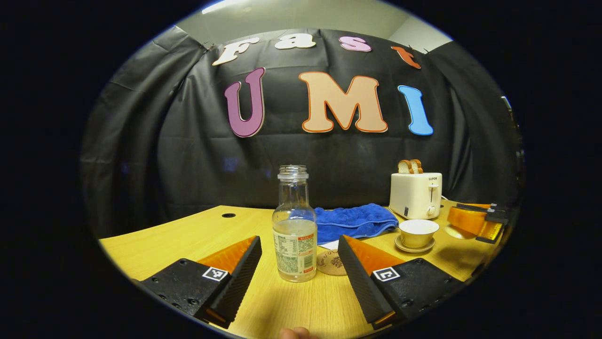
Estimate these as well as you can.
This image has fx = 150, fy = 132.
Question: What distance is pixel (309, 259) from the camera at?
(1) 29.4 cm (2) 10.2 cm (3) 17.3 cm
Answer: 3

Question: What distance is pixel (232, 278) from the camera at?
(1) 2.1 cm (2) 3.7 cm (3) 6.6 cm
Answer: 3

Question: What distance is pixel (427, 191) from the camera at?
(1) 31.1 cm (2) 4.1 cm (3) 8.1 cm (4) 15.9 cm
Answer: 1

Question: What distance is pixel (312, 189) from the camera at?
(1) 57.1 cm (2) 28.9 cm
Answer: 1

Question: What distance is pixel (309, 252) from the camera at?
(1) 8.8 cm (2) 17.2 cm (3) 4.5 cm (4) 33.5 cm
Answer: 2

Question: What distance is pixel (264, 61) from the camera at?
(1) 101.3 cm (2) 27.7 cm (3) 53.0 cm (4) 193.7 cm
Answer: 3

